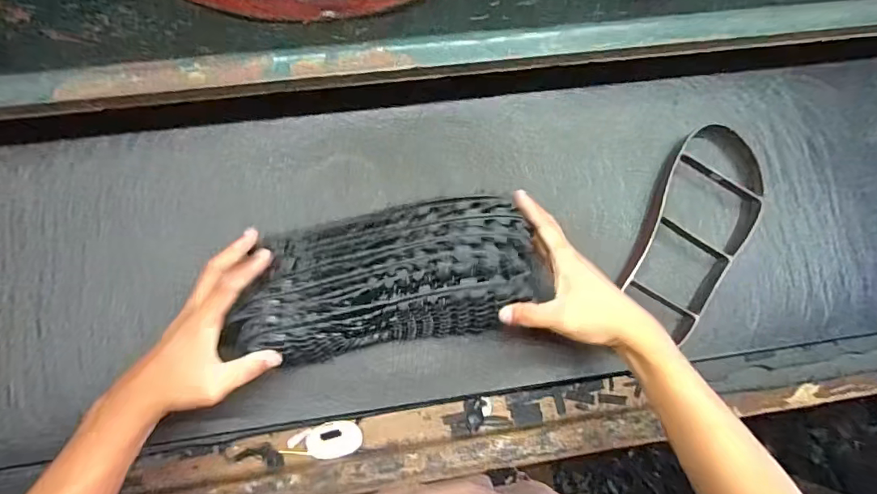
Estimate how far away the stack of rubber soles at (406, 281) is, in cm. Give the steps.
Edges: (222, 326), (547, 267)
Real size: about 32.6 cm
Size in pixels = sqrt((547 - 222)^2 + (326 - 267)^2) = 330 px
Focal length: about 490 px
Depth = focal length * real size / size in pixels = 490 * 32.6 / 330 = 48.4 cm
